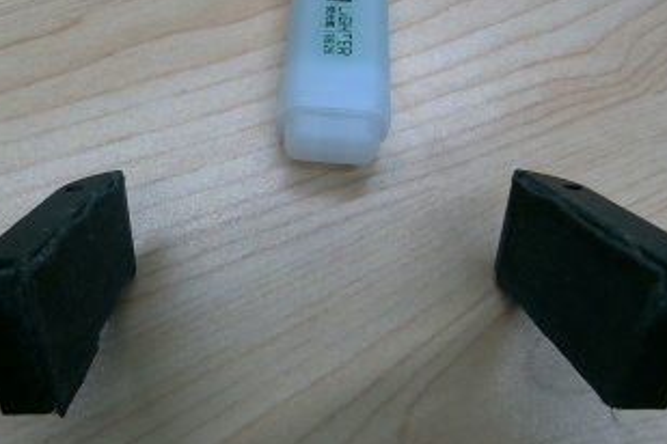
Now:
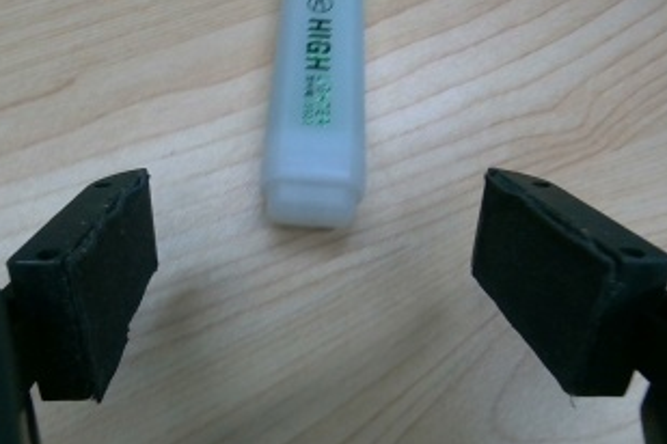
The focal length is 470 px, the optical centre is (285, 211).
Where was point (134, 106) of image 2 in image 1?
[144, 45]
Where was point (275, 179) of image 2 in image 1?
[293, 110]
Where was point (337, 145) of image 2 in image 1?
[361, 75]
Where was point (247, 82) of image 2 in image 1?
[263, 22]
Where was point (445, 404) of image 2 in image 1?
[477, 351]
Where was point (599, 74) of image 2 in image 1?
[638, 17]
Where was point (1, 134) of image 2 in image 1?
[3, 71]
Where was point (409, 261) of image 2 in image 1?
[436, 203]
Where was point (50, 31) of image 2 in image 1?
out of view
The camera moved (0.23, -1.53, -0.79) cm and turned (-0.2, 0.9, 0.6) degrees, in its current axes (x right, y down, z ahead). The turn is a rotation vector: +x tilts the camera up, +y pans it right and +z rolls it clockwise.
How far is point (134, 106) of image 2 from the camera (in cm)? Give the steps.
Match in image 1: (144, 45)
Lens distortion: small
Corrected for the turn = (144, 45) rotated by (0.2, -0.9, -0.6) degrees = (134, 44)
Shift in y = 44 - 106 = -62 px
Pixels from centre = 44 - 211 = -167 px
Depth = (focal length * move down - pixels from centre * move ahead) / shift = (470 * (-1.53) - (-167) * (-0.79)) / (-62) = (-719.1 - 131.93) / (-62) = -851.03 / (-62) = 13.7 cm
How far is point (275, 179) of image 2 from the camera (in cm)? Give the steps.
Match in image 1: (293, 110)
Lens distortion: small
Corrected for the turn = (293, 110) rotated by (0.2, -0.9, -0.6) degrees = (285, 108)
Shift in y = 108 - 179 = -71 px
Pixels from centre = 108 - 211 = -103 px
Depth = (focal length * move down - pixels from centre * move ahead) / shift = (470 * (-1.53) - (-103) * (-0.79)) / (-71) = (-719.1 - 81.37) / (-71) = -800.47 / (-71) = 11.3 cm
